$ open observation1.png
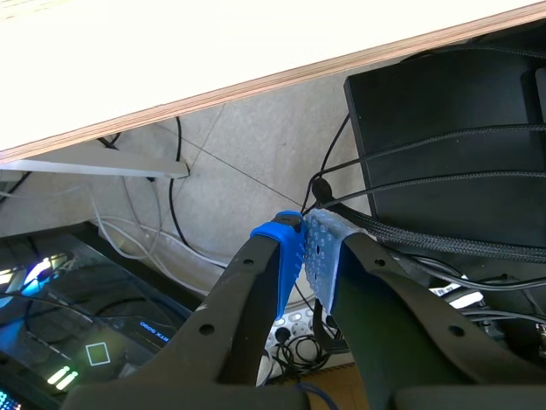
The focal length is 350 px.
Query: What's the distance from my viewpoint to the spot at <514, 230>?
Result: 0.321 m
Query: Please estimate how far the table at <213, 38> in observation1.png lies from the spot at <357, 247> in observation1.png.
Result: 0.074 m
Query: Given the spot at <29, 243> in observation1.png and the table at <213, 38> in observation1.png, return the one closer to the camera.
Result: the table at <213, 38> in observation1.png
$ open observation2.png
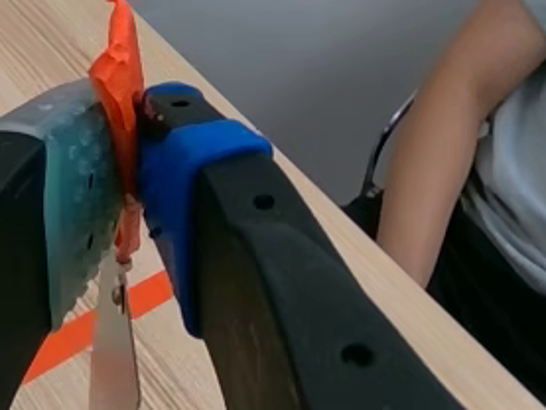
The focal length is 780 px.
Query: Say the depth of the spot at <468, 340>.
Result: 0.575 m
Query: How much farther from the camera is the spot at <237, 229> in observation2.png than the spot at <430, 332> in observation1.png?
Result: 0.024 m
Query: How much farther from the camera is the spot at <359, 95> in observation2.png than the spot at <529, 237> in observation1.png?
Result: 0.825 m
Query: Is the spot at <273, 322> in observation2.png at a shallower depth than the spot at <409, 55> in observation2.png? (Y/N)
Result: Y
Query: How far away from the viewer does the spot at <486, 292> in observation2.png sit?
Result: 0.827 m
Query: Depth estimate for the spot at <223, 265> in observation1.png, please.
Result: 0.868 m
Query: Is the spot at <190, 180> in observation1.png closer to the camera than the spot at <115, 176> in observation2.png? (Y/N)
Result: N
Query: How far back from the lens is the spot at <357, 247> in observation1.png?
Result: 0.094 m
